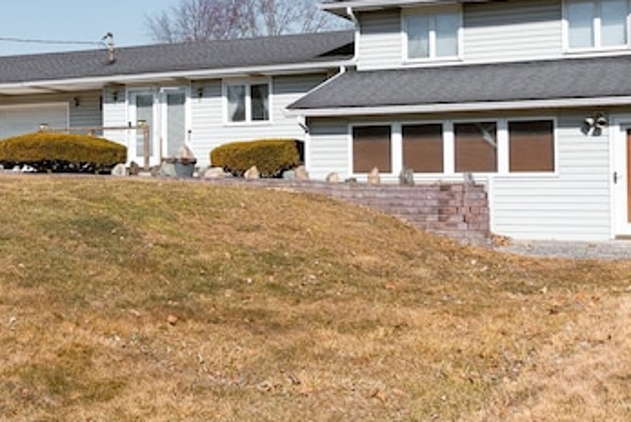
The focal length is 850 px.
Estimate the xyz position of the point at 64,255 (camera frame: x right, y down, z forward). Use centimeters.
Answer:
(-290, 52, 971)

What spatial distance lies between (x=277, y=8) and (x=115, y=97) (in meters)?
27.6

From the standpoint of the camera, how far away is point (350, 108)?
18.5m

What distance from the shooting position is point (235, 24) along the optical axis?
166 feet

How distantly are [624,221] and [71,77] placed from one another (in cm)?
1495

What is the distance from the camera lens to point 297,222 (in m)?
13.8

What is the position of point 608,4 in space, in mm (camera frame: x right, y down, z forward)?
(6335, -4501, 18978)

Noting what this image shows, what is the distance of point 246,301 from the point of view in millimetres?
9304

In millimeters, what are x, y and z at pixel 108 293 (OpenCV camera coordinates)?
(-2111, 844, 8604)

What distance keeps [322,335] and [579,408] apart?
112 inches

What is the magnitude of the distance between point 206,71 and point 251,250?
11506 millimetres

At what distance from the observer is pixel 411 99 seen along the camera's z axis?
18.3 metres

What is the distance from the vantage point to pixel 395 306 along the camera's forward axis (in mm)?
9761

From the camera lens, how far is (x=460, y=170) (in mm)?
18533

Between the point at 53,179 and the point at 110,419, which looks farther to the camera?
the point at 53,179

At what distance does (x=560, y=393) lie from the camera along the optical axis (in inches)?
251

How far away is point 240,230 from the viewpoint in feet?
41.9

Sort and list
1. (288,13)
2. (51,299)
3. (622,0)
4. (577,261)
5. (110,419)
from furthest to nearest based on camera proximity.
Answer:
(288,13)
(622,0)
(577,261)
(51,299)
(110,419)

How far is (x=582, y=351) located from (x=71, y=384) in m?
4.40

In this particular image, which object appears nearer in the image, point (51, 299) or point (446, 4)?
point (51, 299)

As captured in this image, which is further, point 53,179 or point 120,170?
point 120,170

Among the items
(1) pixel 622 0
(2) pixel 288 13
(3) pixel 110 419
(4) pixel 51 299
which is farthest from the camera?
(2) pixel 288 13

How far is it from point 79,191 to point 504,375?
860 cm
